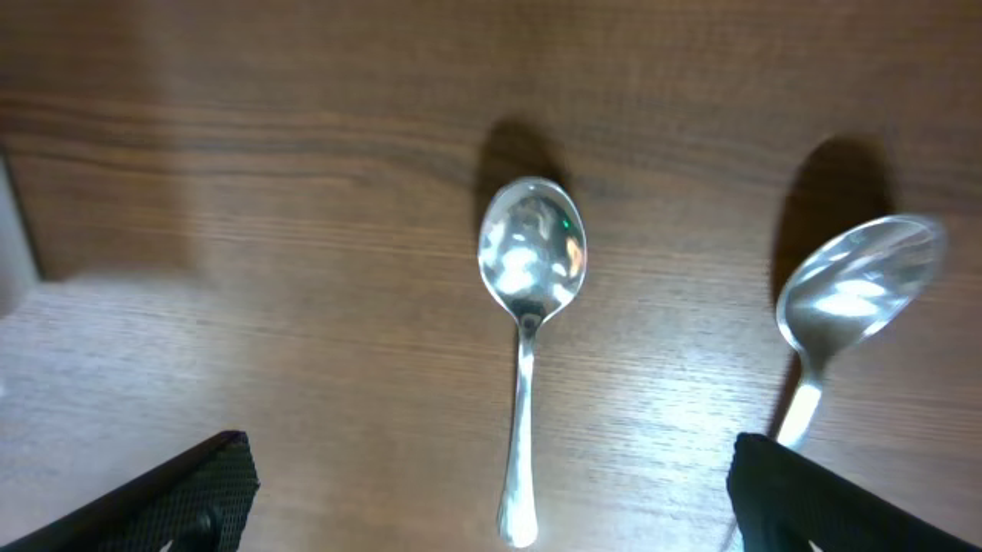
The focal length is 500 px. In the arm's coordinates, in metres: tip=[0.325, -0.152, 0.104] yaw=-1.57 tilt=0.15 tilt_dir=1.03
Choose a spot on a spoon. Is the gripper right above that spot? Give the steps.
Spoon: pixel (850, 289)
Where the gripper would land: (520, 279)
Offset right in the picture ≈ 0.113 m
Offset up in the picture ≈ 0.003 m
Picture right, in the arm's axes = (cos(yaw), sin(yaw)) = (cos(-1.57), sin(-1.57)) = (0.001, -1.000)
Picture up, in the arm's axes = (-sin(yaw), cos(yaw)) = (1.000, 0.001)
Move = offset right × picture right + offset up × picture up = 0.113 × (0.001, -1.000) + 0.003 × (1.000, 0.001) = (0.003, -0.113) m
Target = tip + move = (0.325, -0.152) + (0.003, -0.113) = (0.328, -0.265) m
Length of the move = √(0.003² + (-0.113)²) = 0.113 m
Lined up (within 0.02 m)? 0.113 ≥ 0.02, so no
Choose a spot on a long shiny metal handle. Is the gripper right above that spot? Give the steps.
Long shiny metal handle: pixel (516, 512)
Where the gripper would land: (520, 279)
Offset right in the picture ≈ 0.000 m
Offset up in the picture ≈ -0.134 m
Picture right, in the arm's axes = (cos(yaw), sin(yaw)) = (cos(-1.57), sin(-1.57)) = (0.001, -1.000)
Picture up, in the arm's axes = (-sin(yaw), cos(yaw)) = (1.000, 0.001)
Move = offset right × picture right + offset up × picture up = 0.000 × (0.001, -1.000) + (-0.134) × (1.000, 0.001) = (-0.134, 0.000) m
Target = tip + move = (0.325, -0.152) + (-0.134, 0.000) = (0.191, -0.152) m
Length of the move = √((-0.134)² + 0.000²) = 0.134 m
Lined up (within 0.02 m)? 0.134 ≥ 0.02, so no
